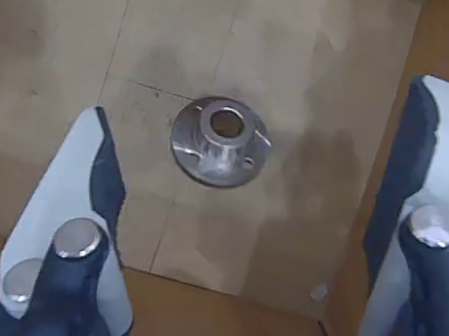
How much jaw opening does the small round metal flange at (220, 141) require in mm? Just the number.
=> 61
